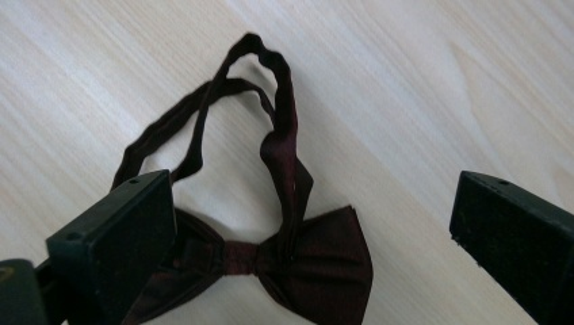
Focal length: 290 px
<question>Depth to point (38, 41), please. Answer in millimetres.</question>
<answer>about 145 mm</answer>
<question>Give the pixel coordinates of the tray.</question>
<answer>I'd need a view that shows the tray, and this one doesn't.</answer>
<question>does point (433, 290) exceed 120 mm in distance from the camera</question>
<answer>yep</answer>
